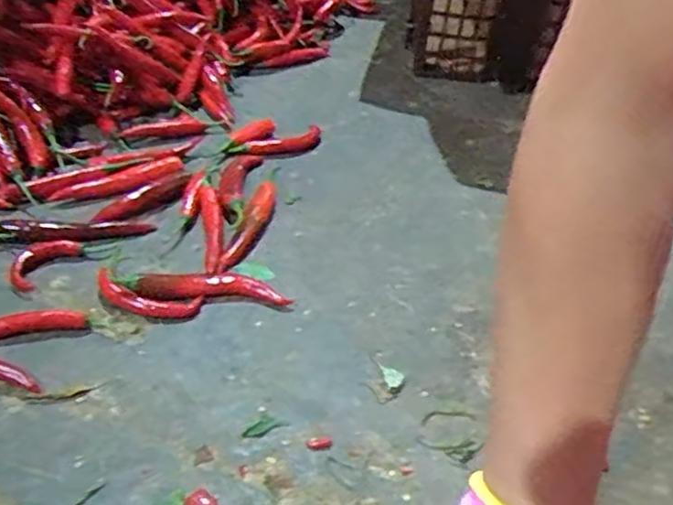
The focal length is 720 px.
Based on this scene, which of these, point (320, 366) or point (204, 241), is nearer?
point (320, 366)

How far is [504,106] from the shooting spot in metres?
1.008

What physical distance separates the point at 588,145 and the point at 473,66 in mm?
832

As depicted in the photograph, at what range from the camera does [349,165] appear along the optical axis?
87.4 centimetres

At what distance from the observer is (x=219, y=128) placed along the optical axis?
0.908m

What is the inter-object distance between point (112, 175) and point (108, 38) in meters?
0.199

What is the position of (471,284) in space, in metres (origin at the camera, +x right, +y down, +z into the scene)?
(0.130, 0.030, 0.705)

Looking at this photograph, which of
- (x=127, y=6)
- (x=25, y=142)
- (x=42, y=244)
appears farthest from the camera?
(x=127, y=6)

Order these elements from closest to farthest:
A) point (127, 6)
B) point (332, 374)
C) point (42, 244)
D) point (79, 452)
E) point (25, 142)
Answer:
point (79, 452), point (332, 374), point (42, 244), point (25, 142), point (127, 6)

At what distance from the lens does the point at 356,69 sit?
3.752 feet

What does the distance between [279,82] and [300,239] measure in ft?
1.263

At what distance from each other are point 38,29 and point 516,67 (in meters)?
0.657

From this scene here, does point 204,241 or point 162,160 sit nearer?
point 204,241

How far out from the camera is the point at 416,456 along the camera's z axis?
535mm

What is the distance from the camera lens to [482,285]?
706mm

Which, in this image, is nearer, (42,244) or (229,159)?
(42,244)

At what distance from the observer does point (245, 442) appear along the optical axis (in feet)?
1.739

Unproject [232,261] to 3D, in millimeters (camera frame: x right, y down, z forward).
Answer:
(-100, 8, 691)

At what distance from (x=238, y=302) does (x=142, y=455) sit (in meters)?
0.175

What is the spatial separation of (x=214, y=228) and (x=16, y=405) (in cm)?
26.5

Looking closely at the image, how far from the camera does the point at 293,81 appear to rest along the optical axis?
3.442 feet

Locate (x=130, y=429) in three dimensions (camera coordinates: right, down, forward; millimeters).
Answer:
(-154, 132, 533)

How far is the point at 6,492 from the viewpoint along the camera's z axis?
0.481m
